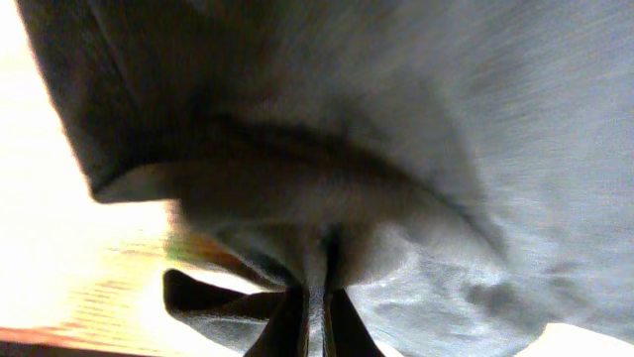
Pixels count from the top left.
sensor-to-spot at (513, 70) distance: 8.2 centimetres
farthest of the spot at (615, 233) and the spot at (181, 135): the spot at (615, 233)
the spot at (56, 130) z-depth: 8.8 centimetres
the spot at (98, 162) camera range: 9.7 centimetres
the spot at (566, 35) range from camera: 7.6 centimetres
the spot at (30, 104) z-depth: 8.3 centimetres
